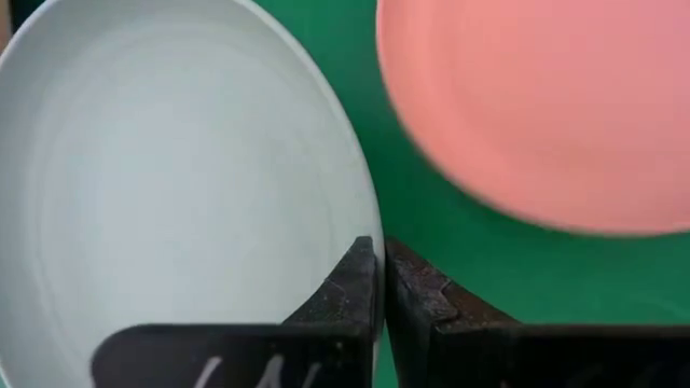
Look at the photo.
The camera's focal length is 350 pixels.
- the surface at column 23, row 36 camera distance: 13.8 cm
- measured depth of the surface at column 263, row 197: 14.2 cm
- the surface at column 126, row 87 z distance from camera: 15.0 cm
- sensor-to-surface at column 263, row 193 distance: 14.2 cm
